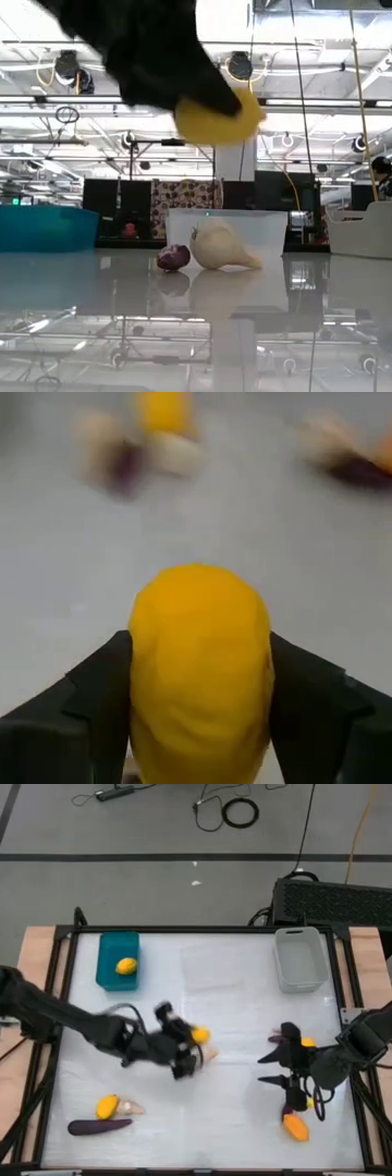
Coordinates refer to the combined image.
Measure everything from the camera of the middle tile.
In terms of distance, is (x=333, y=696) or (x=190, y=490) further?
(x=190, y=490)

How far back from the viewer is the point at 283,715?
0.09 metres

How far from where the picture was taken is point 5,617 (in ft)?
0.83

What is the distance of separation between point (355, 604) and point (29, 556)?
25.6 centimetres

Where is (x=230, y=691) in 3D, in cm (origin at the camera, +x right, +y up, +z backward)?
(0.8, -2.5, -8.4)

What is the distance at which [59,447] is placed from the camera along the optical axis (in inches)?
14.55

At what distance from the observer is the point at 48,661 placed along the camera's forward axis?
0.23 metres

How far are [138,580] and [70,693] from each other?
209 mm

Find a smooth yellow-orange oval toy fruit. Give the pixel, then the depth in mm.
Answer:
[201,665], 85 mm

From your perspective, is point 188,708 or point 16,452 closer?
point 188,708

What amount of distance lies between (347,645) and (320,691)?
0.18 metres

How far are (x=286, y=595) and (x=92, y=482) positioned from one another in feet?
0.70

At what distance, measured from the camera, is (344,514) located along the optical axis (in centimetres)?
30.6

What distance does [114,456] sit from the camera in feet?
1.05

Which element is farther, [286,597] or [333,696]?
[286,597]

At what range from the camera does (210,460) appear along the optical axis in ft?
1.15

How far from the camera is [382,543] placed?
287mm

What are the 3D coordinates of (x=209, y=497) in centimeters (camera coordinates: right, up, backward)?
(1.1, 8.2, -32.1)
